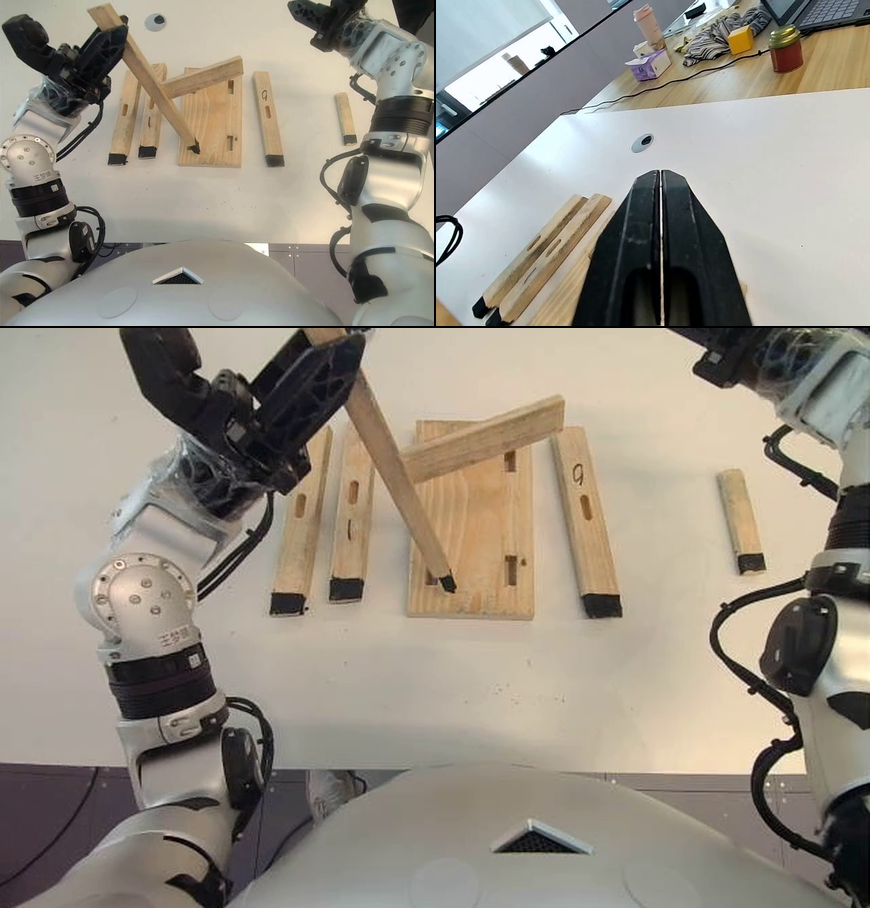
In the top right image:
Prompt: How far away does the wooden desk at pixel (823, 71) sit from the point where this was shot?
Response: 35.3 centimeters

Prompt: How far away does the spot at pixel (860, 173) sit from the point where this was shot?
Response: 21.0 centimeters

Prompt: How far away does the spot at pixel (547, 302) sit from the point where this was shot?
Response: 26.3 centimeters

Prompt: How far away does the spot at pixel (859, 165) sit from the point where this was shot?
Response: 21.5 centimeters

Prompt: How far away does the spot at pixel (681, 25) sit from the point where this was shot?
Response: 108.4 centimeters

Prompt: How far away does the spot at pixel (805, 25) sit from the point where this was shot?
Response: 45.4 centimeters

